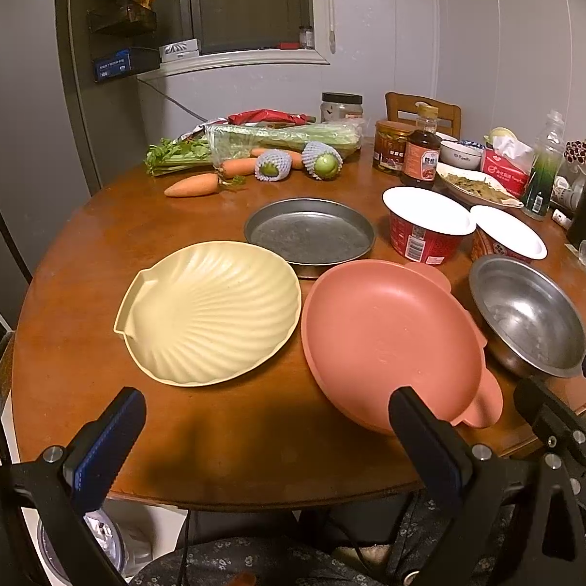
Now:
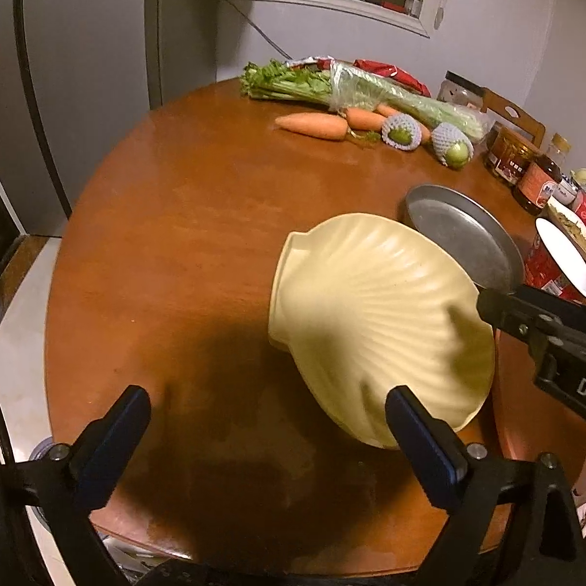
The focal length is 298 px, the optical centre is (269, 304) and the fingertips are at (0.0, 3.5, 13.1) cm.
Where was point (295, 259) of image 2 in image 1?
[146, 288]
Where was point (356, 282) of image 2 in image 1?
[193, 293]
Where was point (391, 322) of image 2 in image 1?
[217, 312]
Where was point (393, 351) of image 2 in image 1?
[216, 331]
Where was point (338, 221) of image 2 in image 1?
[178, 254]
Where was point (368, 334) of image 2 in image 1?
[196, 324]
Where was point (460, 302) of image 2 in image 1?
[279, 283]
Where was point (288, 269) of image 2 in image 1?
[140, 296]
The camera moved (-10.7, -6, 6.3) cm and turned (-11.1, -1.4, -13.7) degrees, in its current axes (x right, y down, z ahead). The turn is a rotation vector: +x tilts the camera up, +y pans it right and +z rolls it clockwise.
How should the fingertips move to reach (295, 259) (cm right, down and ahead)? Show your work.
In image 1: (146, 288)
Lens distortion: too large to triangulate
Depth ≈ 17.9 cm
Right of the camera = (x - centre x) × depth / focal length = (295 - 269) × 17.9 / 298 = 1.6 cm
Down from the camera = (y - centre y) × depth / focal length = (259 - 304) × 17.9 / 298 = -2.7 cm
Offset = (right, down, depth) - fingertips = (1.6, -2.7, 17.9) - (0.0, 3.5, 13.1) = (1.6, -6.2, 4.8) cm
Between the fingers? no
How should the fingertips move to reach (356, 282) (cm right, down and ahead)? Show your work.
In image 1: (193, 293)
Lens distortion: small
With the camera's turn undone = (193, 293) rotated by (11.1, 1.4, 13.7) degrees = (210, 217)
Disparity in x = 210 - 356 = -146 px
Pixels from centre = 210 - 269 = -59 px
Depth = (focal length × move right - pixels from centre × move ahead) / disparity = (298 × (-10.7) - (-59) × 6.3) / (-146) = (-3188.6 - (-371.7)) / (-146) = -2816.9 / (-146) = 19.3 cm
Right of the camera ≈ 5.8 cm
Down from the camera ≈ -1.5 cm
Offset = (right, down, depth) - fingertips = (5.8, -1.5, 19.3) - (0.0, 3.5, 13.1) = (5.8, -5.0, 6.2) cm
Between the fingers? no
